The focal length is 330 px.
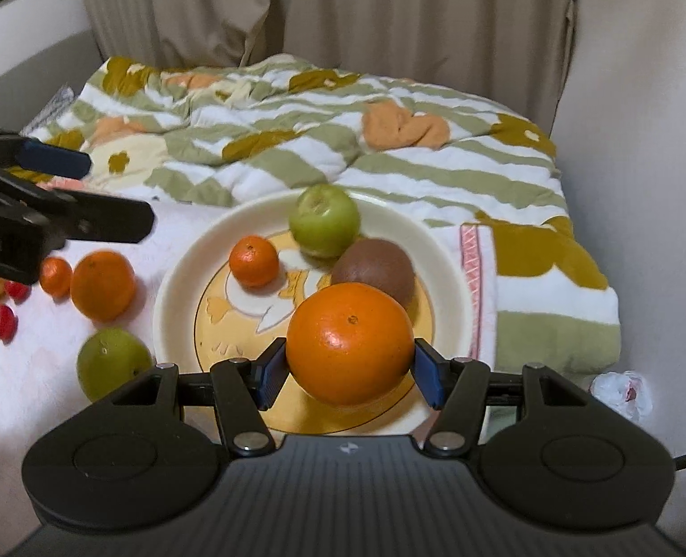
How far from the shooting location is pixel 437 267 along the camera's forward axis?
0.22m

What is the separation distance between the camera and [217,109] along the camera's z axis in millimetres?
787

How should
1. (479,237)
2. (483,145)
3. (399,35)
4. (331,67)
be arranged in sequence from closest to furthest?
(479,237)
(483,145)
(399,35)
(331,67)

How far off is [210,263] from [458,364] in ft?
0.65

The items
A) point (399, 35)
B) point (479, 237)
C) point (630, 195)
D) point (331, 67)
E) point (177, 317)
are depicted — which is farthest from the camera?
point (331, 67)

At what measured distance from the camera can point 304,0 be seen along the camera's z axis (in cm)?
91.9

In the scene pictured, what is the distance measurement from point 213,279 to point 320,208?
9.6 cm

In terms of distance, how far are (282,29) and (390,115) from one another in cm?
75.2

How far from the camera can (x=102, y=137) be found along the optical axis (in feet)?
2.42

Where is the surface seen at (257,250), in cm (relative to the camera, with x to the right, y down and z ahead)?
(-5.8, -1.9, 22.1)

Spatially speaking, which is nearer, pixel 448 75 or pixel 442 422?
pixel 442 422

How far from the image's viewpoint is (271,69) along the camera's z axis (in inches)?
39.16

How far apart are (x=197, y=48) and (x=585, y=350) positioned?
5.147 feet

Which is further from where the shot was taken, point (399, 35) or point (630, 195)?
point (399, 35)

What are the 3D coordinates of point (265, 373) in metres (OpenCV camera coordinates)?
(-0.026, 0.031, 0.105)

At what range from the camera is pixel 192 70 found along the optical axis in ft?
3.54

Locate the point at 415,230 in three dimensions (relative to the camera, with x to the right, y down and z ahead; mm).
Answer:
(52, -34, 236)

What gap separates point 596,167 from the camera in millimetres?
659

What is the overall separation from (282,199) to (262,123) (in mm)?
640

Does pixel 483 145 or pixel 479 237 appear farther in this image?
pixel 483 145

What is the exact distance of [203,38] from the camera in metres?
1.02

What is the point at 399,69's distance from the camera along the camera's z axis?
43.06 inches

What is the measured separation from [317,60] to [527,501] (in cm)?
144.2
